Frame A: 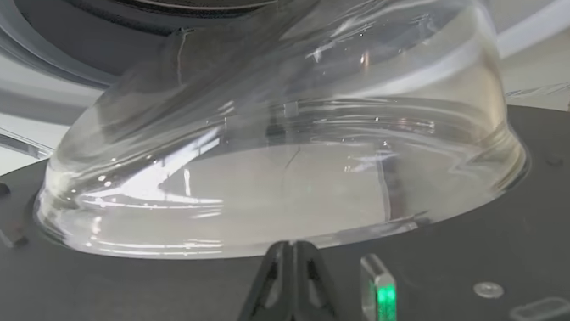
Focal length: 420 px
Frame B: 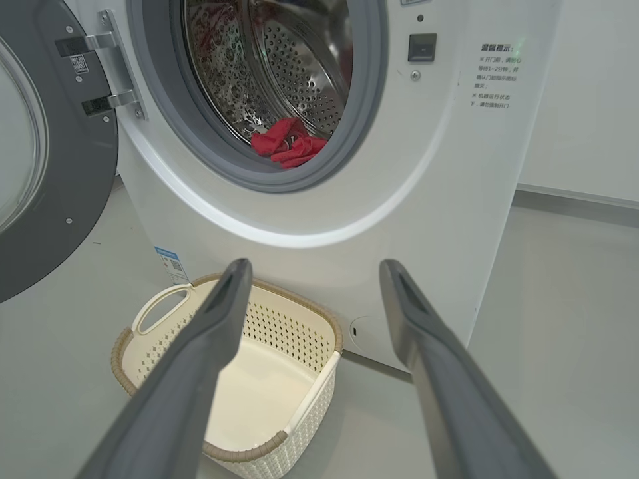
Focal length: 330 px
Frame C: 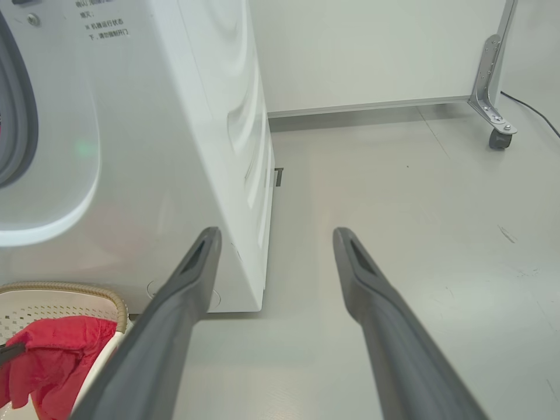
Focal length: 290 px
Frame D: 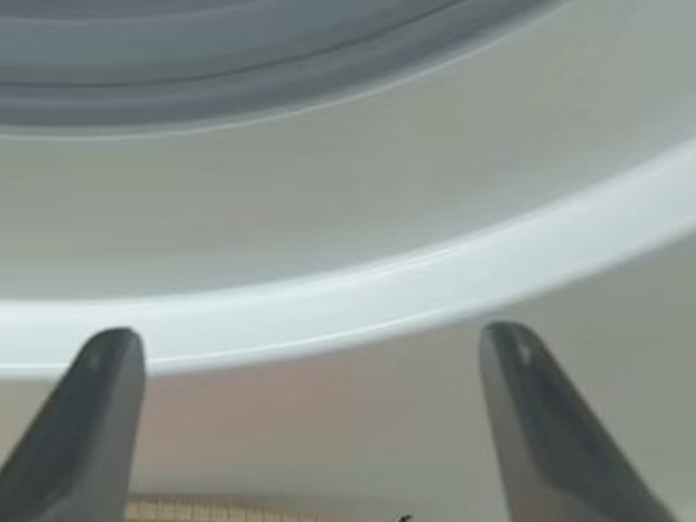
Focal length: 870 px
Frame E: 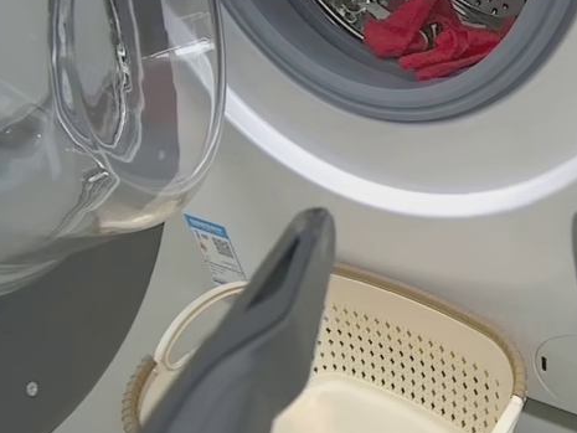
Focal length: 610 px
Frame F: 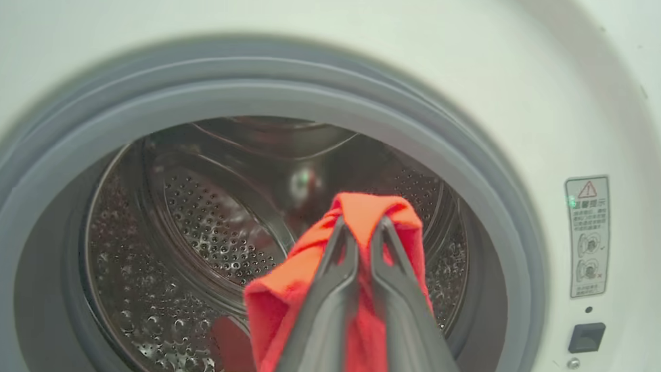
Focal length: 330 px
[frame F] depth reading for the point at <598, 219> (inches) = 5.8
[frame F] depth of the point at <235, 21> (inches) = 4.3
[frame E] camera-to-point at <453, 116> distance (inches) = 16.7
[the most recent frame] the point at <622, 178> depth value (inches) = 5.4
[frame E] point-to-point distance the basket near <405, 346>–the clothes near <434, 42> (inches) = 10.7
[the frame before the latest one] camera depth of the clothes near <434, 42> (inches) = 19.5
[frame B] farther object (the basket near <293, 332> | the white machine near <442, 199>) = basket
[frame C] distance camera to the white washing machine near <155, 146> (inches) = 9.3
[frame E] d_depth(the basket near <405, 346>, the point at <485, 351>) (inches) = 3.2
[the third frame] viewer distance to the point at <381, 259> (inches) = 20.7
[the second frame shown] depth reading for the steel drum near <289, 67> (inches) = 27.1
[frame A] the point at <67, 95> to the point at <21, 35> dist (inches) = 3.1
